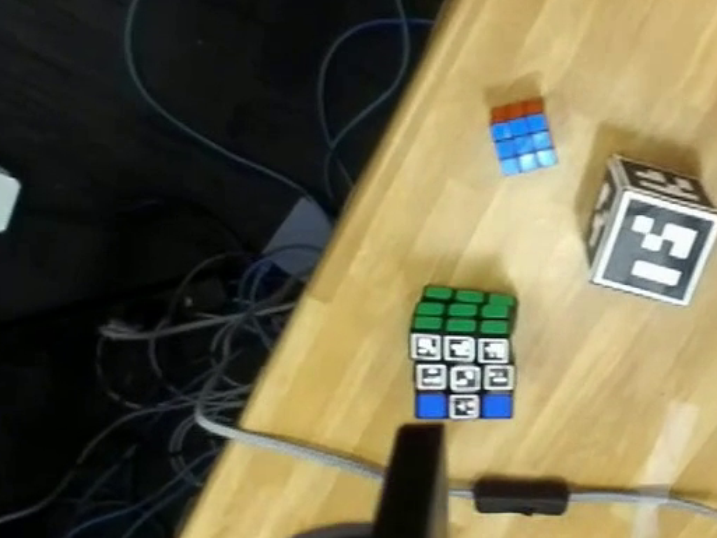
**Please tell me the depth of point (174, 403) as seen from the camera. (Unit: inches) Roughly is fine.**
It's 56 inches away.

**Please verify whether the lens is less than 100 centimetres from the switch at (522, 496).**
Yes.

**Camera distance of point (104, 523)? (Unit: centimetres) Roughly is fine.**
Roughly 157 centimetres.

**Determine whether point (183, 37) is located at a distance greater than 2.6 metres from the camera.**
No.

